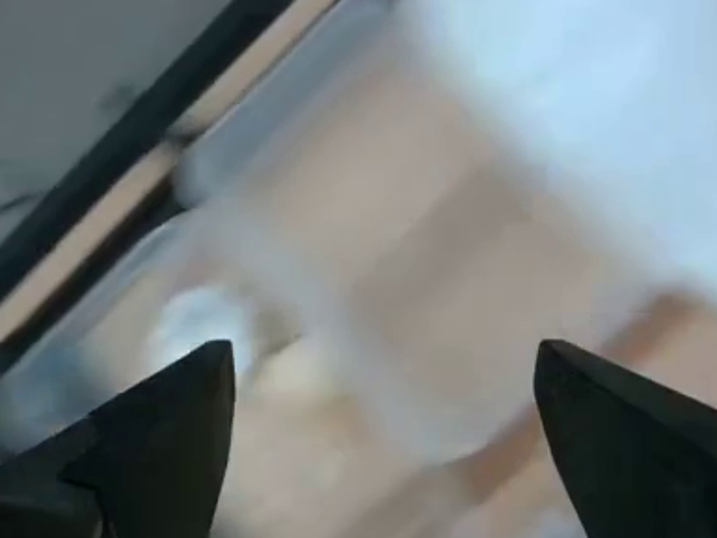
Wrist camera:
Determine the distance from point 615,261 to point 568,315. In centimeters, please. 3.6 cm
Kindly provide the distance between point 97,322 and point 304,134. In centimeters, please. 16.5 cm
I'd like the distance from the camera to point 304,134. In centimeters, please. 33.8 cm
